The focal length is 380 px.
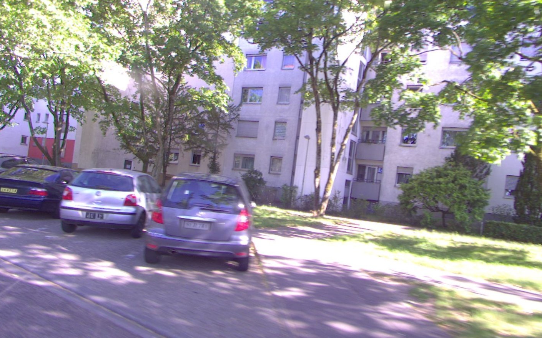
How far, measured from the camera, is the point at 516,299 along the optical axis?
5872 millimetres

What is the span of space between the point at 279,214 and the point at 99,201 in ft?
32.5

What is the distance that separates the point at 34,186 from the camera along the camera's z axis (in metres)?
9.95

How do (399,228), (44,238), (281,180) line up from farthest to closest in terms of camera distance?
(281,180) → (399,228) → (44,238)

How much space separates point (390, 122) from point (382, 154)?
13335 millimetres

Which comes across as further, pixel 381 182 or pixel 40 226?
pixel 381 182

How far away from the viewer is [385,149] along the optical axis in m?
26.3

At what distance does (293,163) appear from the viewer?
99.0ft

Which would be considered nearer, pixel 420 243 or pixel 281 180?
pixel 420 243

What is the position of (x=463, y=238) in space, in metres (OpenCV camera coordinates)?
(8.08, 2.78, 15.03)

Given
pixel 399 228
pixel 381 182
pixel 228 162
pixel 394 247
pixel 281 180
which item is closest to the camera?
pixel 394 247

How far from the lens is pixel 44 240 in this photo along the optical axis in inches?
301

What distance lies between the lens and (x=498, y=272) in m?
8.21

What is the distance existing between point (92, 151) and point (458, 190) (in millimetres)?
31353

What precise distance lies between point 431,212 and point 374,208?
3932mm

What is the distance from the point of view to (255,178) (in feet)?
84.6

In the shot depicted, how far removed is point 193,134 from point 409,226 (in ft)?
64.5

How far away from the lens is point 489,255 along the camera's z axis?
10928 mm

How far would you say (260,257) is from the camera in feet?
25.4

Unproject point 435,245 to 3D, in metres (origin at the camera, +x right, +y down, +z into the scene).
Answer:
(5.43, 2.41, 11.89)

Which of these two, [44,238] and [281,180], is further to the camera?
[281,180]

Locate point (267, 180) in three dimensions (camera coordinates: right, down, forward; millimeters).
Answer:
(-232, 945, 31209)

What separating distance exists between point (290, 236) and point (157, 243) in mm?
5847
